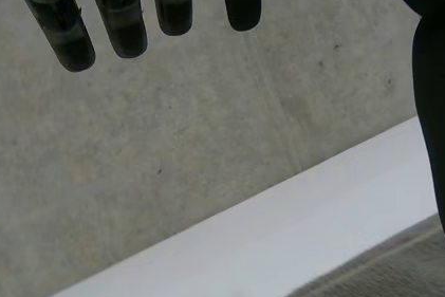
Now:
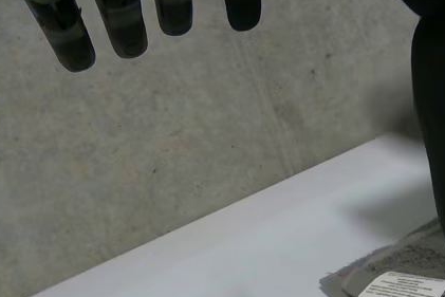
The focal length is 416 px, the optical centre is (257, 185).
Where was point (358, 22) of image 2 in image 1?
[368, 11]
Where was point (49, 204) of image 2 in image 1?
[51, 209]
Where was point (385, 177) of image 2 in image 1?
[399, 175]
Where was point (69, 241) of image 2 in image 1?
[73, 246]
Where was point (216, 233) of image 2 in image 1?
[226, 235]
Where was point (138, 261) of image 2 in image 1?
[147, 266]
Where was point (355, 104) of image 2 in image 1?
[364, 96]
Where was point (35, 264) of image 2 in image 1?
[39, 271]
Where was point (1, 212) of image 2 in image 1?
[2, 219]
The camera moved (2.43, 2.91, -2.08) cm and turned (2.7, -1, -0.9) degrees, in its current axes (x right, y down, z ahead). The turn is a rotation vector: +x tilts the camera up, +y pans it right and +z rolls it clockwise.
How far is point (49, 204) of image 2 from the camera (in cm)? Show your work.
Match in image 1: (51, 209)
Lens distortion: small
Corrected for the turn = (51, 209) rotated by (-2.7, 1, 0.9) degrees = (59, 225)
Shift in y = 225 − 204 = 21 px
Pixels from centre = 225 − 185 = 40 px
Depth = (focal length × move down − pixels from centre × move ahead) ÷ shift = (416 × 2.91 − 40 × (-2.08)) ÷ 21 = (1210.56 − (-83.2)) ÷ 21 = 1293.76 ÷ 21 = 61.6 cm
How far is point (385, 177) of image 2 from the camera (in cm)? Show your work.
Match in image 1: (399, 175)
Lens distortion: small
Corrected for the turn = (399, 175) rotated by (-2.7, 1, 0.9) degrees = (407, 197)
Shift in x = 407 − 385 = 22 px
Pixels from centre = 407 − 257 = 150 px
Depth = (focal length × move right − pixels from centre × move ahead) ÷ shift = (416 × 2.43 − 150 × (-2.08)) ÷ 22 = (1010.88 − (-312)) ÷ 22 = 1322.88 ÷ 22 = 60.1 cm
